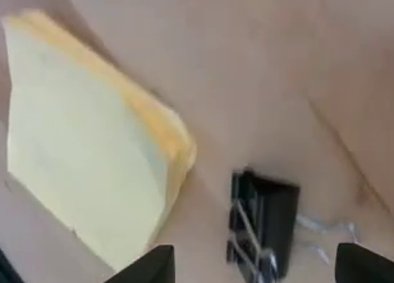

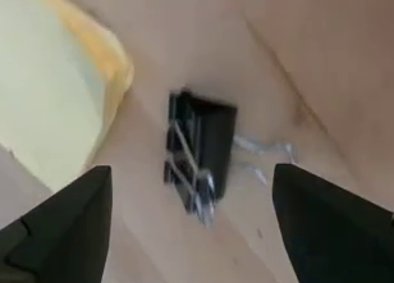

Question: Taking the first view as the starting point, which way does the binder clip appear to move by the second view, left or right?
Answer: Left.

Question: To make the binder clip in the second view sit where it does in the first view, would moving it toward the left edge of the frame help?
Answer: No.

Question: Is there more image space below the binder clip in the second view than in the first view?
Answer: Yes.

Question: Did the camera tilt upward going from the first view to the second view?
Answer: No.

